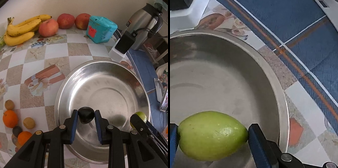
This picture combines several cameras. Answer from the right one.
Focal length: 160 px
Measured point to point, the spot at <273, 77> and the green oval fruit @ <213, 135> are 7.4 cm apart.
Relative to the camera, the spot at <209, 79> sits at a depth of 18.7 cm.
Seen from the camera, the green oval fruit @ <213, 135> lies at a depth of 10.4 cm.
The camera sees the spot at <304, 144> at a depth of 14.8 cm.
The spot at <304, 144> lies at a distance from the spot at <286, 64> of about 9.3 cm.
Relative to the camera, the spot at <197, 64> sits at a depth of 19.6 cm.
